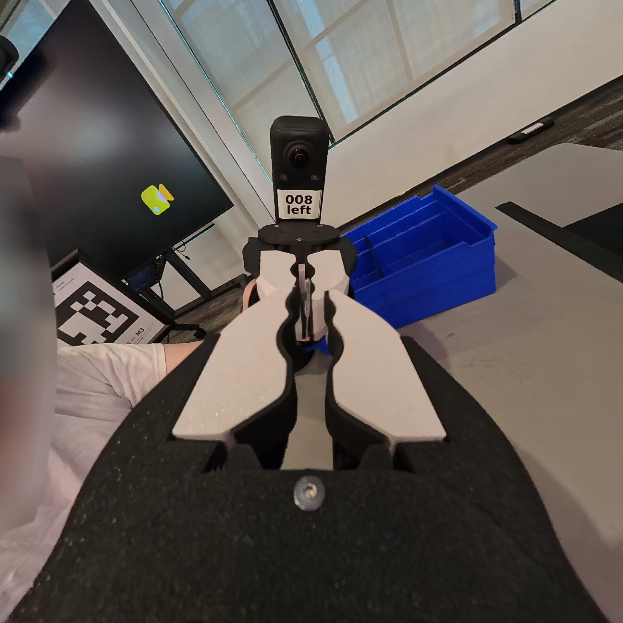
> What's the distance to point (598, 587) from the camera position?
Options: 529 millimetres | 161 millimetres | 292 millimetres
161 millimetres
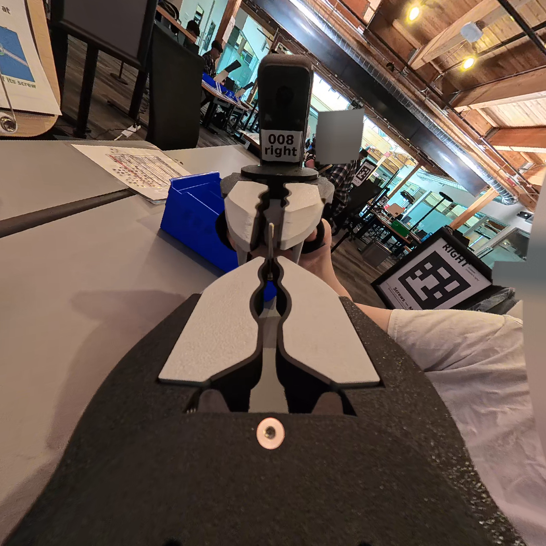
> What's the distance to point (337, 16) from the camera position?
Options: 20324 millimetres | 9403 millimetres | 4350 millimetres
4350 millimetres
